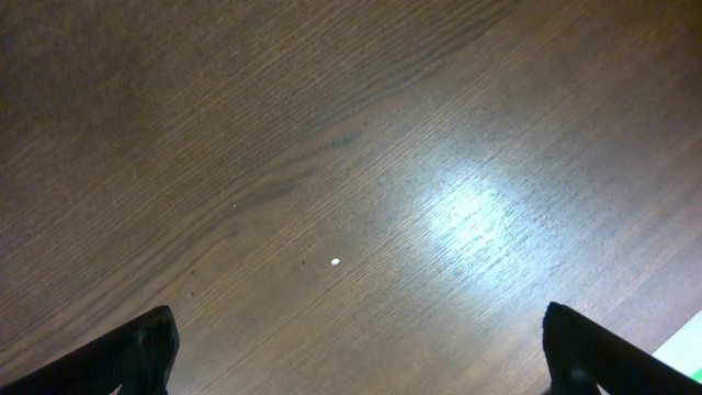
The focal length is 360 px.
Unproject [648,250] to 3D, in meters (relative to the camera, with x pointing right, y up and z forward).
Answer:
(0.280, -0.051, 0.327)

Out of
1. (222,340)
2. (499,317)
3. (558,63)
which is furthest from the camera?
(499,317)

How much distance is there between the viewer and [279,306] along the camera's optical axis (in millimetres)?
242

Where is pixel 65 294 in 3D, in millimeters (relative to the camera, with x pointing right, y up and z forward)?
(-163, -57, 204)

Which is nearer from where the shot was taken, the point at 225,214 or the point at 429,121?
the point at 225,214

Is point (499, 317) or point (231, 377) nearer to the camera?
point (231, 377)

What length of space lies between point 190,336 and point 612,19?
0.373 meters

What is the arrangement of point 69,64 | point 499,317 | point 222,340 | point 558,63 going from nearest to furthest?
1. point 69,64
2. point 222,340
3. point 558,63
4. point 499,317

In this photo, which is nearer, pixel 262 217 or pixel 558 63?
pixel 262 217

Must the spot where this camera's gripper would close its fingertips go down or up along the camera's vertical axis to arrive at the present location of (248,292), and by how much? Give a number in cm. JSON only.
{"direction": "down", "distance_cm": 2.8}

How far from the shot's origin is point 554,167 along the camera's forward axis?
0.277m

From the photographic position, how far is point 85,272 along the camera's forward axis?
0.204m

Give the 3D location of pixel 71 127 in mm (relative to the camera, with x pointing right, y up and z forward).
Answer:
(-146, 36, 186)

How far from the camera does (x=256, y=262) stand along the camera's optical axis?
9.07 inches

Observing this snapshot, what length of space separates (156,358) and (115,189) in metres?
0.148

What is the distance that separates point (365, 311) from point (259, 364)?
8.3 cm

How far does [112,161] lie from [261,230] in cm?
9.1

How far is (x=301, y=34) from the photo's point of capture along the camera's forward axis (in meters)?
0.206

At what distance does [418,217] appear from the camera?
0.255 meters

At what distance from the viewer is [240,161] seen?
213 millimetres

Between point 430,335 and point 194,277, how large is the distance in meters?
0.183

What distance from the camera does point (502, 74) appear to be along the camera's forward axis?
0.810 feet

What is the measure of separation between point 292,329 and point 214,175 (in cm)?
11.9

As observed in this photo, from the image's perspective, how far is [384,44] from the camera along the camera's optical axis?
0.723 feet

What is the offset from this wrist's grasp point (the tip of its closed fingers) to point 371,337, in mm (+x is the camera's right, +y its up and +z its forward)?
(18, -71, 173)

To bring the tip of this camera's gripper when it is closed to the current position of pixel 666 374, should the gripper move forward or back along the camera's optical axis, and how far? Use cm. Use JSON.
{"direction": "back", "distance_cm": 3.3}

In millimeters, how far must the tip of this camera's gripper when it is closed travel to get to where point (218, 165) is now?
148
